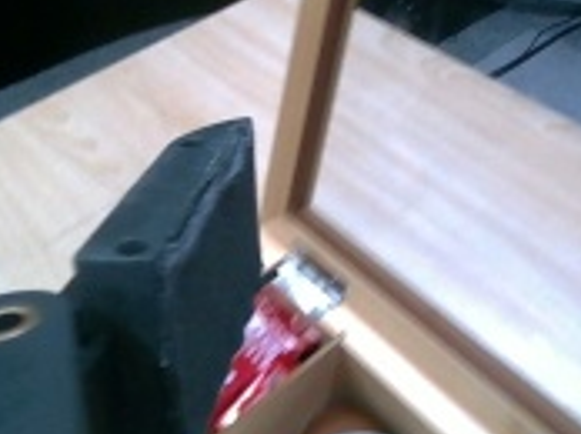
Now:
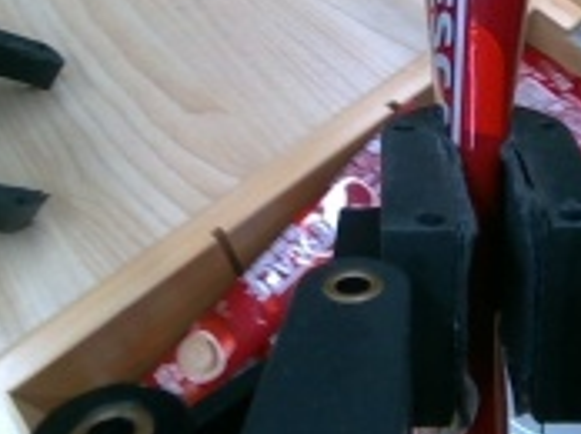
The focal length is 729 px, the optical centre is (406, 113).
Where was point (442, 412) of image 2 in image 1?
on the gripper
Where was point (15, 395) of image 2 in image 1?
out of view
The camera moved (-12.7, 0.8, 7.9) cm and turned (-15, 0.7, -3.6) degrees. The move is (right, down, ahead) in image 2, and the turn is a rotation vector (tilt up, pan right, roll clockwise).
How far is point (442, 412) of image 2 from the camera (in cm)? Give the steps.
Match in image 1: it moves with the camera, so can't triangulate
Estimated depth ≈ 7.7 cm
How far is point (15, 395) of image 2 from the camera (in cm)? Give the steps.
Match in image 1: out of view, so can't triangulate
Estimated depth ≈ 19.2 cm
